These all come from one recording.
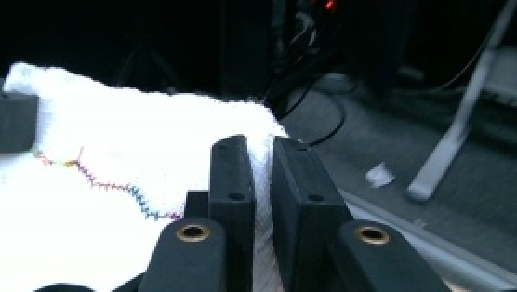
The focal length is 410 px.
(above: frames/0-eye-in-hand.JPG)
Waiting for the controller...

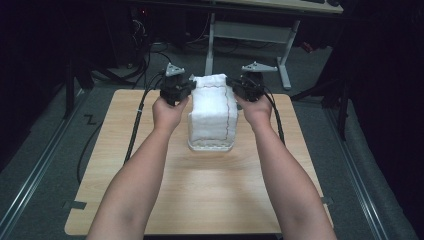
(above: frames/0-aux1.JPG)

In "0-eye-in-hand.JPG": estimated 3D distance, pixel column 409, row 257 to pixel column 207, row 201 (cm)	4.1
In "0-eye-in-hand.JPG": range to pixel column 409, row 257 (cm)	6.4
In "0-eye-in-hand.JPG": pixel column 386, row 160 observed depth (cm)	148.0
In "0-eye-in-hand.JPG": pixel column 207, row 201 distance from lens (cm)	8.6
